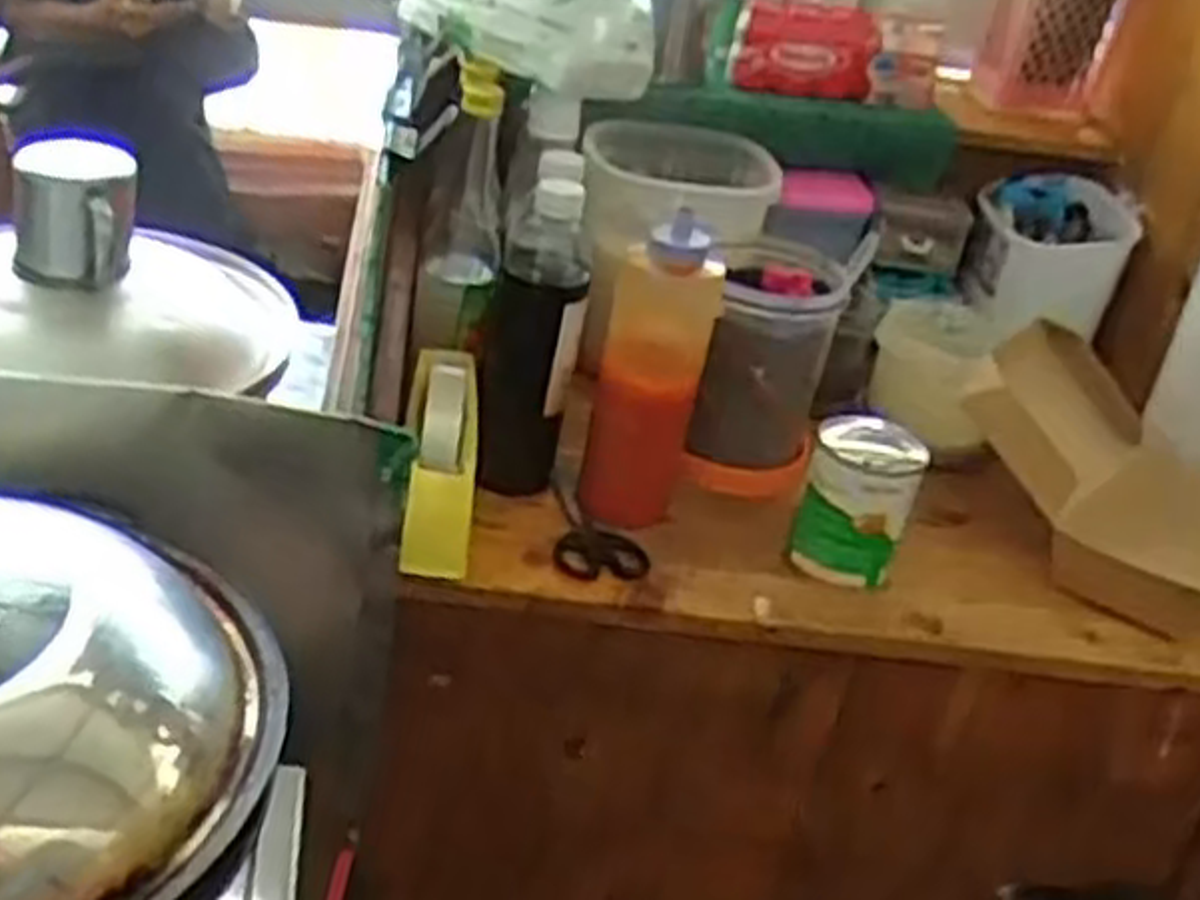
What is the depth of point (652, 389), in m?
0.970
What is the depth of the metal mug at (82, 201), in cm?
93.3
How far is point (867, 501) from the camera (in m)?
0.949
